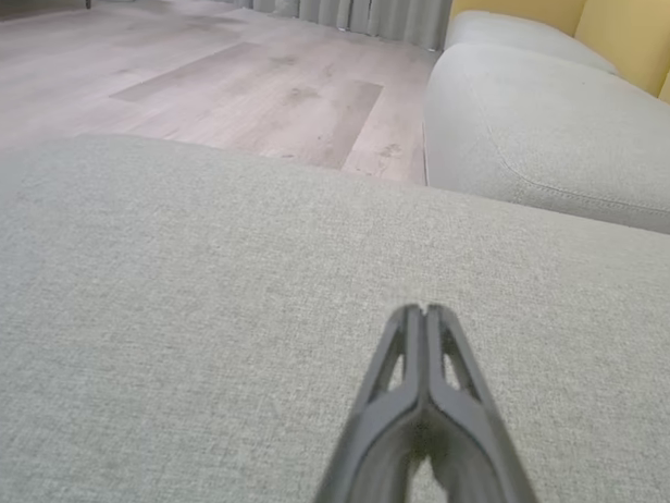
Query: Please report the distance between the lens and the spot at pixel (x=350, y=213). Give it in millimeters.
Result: It's 356mm away.
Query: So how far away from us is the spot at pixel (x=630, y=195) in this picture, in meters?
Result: Maybe 0.596m.
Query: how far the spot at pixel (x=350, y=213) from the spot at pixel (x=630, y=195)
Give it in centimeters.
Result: Straight line: 41.9cm.
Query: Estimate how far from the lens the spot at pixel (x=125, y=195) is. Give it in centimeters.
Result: 35.3cm or so.
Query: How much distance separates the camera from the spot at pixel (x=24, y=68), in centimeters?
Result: About 177.5cm.
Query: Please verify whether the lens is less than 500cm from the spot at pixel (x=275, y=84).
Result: Yep
